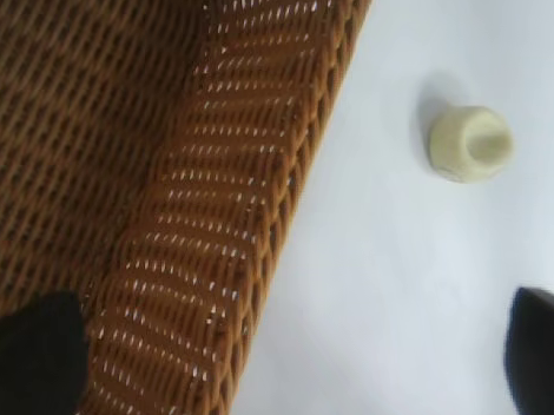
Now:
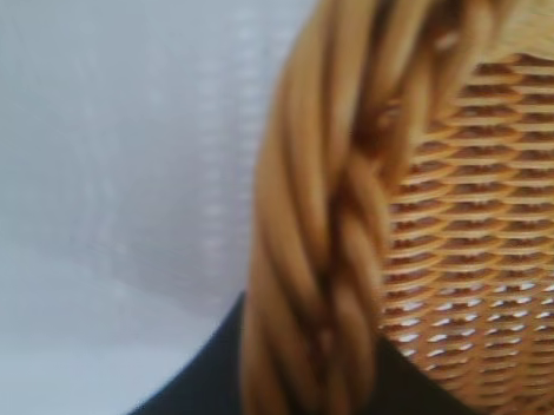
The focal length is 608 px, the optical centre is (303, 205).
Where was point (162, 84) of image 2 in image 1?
out of view
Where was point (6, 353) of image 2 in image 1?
out of view
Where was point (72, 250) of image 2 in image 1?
out of view
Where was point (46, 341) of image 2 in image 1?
out of view
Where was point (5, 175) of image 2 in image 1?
out of view
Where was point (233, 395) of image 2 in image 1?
on the gripper
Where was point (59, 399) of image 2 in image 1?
out of view
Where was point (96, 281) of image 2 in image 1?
out of view
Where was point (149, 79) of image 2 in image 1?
out of view
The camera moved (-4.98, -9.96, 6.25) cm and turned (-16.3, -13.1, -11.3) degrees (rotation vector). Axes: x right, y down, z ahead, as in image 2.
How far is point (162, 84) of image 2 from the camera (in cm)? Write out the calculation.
Match in image 1: out of view, so can't triangulate
Depth: about 17.9 cm
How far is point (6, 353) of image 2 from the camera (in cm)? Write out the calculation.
Match in image 1: out of view, so can't triangulate
Depth: about 18.6 cm
